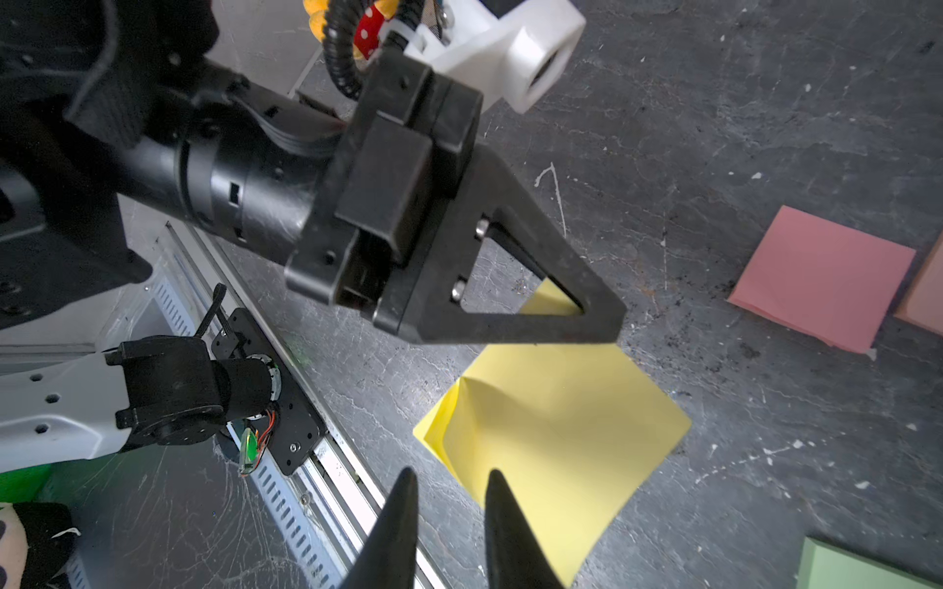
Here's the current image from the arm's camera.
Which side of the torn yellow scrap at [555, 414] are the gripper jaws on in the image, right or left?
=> left
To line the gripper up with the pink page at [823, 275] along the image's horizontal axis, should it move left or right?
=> right
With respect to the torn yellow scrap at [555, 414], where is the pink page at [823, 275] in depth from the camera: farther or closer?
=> farther
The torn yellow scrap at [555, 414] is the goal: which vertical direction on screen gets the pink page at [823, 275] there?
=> down
